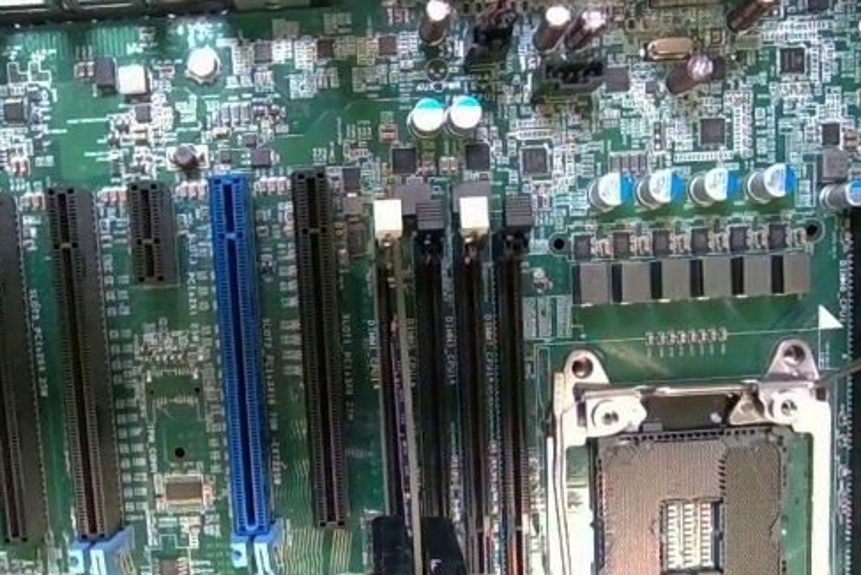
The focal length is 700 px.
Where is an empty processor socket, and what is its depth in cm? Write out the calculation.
Location: (695, 521)
Edges: (601, 529), (778, 529)
Span in pixels = 778 − 601 = 177 px
Physical span ≈ 4.8 cm
Distance from the camera = focal length × physical span ÷ span in pixels = 700 × 4.8 ÷ 177 = 19.0 cm
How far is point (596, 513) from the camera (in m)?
0.185
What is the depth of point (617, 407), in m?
0.178
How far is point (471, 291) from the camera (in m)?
0.177
